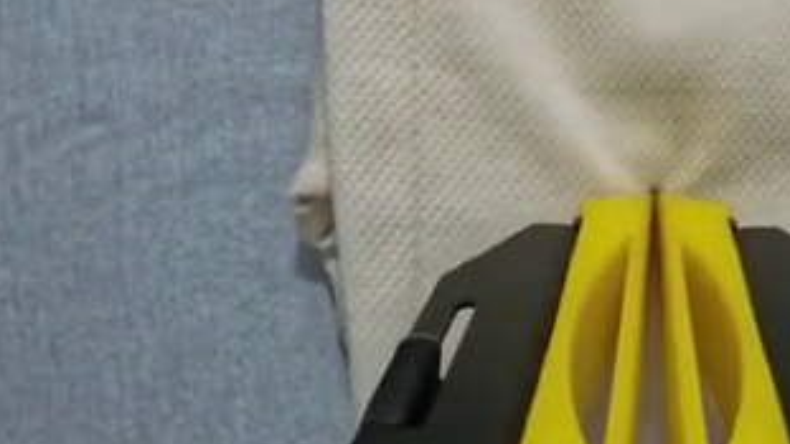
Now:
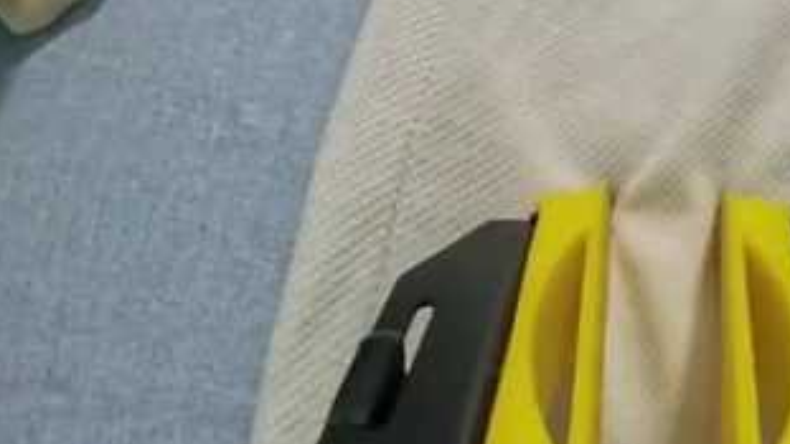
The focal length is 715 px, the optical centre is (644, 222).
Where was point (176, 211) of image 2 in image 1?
out of view
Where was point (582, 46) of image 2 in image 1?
out of view
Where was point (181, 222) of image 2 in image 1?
out of view
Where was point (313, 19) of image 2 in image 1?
out of view
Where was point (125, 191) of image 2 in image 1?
out of view
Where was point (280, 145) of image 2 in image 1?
out of view
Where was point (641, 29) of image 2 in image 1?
out of view
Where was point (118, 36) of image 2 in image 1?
out of view
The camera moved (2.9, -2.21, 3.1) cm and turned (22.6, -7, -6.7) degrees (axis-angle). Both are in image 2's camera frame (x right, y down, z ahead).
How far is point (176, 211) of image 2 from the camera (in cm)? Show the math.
Match in image 1: out of view, so can't triangulate
Depth ≈ 18.3 cm
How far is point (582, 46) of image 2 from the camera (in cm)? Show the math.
Match in image 1: out of view, so can't triangulate
Depth ≈ 19.7 cm
